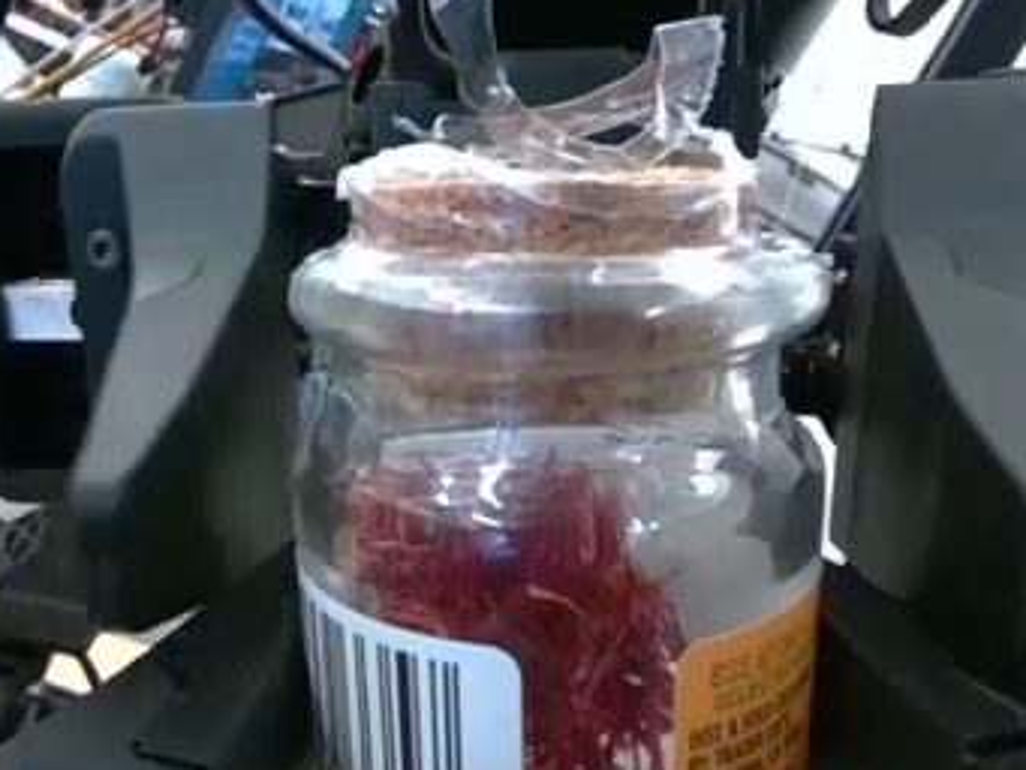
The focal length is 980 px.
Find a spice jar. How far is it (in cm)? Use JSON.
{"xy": [561, 476], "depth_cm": 6.0}
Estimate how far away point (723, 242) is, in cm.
6.3
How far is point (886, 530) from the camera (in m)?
0.10
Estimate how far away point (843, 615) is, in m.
0.08
